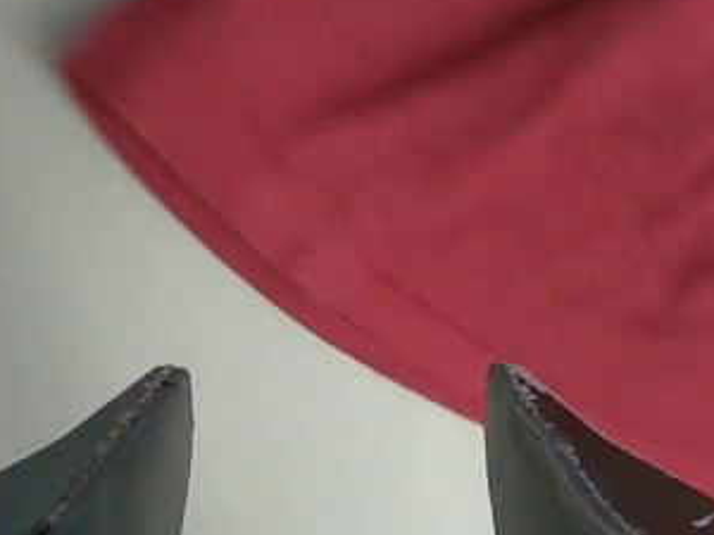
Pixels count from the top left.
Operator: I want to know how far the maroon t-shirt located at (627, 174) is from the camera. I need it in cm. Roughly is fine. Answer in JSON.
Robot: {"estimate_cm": 32}
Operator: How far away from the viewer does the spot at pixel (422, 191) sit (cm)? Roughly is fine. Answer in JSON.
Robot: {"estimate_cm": 29}
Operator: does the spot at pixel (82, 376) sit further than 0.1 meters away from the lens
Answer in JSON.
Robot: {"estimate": true}
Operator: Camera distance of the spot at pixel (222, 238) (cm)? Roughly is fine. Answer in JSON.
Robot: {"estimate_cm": 28}
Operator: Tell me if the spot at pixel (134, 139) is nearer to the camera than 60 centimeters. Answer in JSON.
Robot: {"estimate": true}
